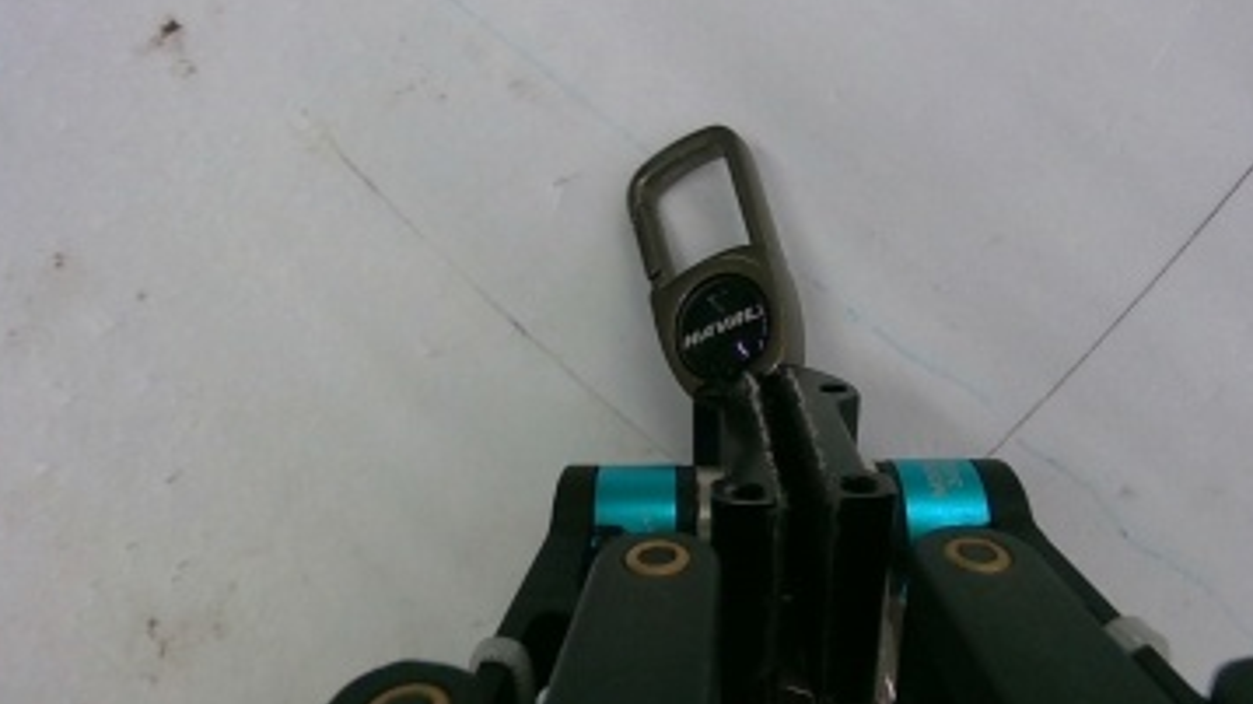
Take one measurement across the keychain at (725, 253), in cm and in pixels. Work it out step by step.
Actual size ≈ 2.1 cm
Edges: (650, 277), (774, 238)
Apparent size = √((774 - 650)² + (277 - 238)²) = 130 px
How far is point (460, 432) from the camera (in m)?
0.129
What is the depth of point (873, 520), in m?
0.078
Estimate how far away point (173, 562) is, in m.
0.139
